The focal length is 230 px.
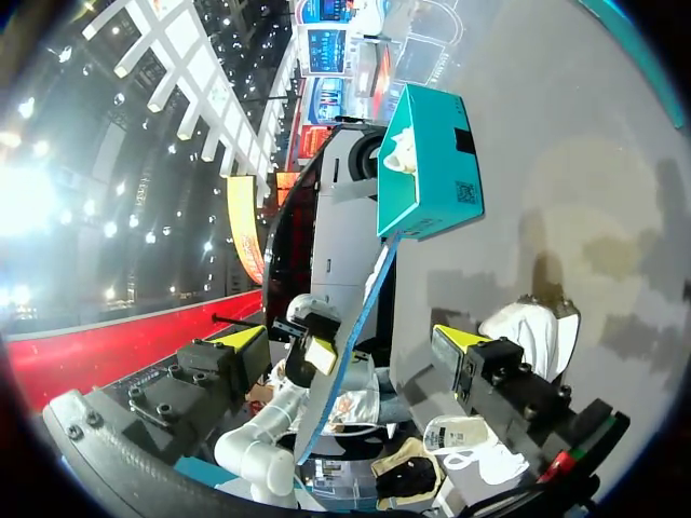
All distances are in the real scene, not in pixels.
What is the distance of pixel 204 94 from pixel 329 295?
6.355 m

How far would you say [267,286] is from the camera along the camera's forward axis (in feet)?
8.798

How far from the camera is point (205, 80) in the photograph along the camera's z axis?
408.0 cm

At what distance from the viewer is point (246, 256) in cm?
636.7

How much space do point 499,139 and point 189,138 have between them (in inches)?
262.66

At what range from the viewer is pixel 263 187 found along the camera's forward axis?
21.996 ft

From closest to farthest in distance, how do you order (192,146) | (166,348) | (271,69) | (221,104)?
(166,348) → (192,146) → (221,104) → (271,69)

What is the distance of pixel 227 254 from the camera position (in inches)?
256.71

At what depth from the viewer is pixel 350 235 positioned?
2.705 m

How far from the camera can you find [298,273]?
2695 mm

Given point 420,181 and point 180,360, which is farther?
point 420,181

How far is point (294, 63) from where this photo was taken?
21.217ft

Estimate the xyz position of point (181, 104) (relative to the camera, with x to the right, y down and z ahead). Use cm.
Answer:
(-427.7, -366.6, 372.9)

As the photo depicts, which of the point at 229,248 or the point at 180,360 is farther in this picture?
the point at 229,248

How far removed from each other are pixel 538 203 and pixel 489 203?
12.6 centimetres

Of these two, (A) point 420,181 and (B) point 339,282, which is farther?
(B) point 339,282

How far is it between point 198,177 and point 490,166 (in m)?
6.799

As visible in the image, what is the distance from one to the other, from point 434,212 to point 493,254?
136mm

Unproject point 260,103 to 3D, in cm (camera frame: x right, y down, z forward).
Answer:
(-311.0, -504.2, 633.2)

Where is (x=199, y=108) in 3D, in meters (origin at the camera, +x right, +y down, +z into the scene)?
(-4.104, -3.802, 4.324)

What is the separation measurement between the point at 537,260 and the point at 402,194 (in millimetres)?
554

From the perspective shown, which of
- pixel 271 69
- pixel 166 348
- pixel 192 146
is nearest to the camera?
pixel 166 348

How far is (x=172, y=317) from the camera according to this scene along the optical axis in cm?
427.7
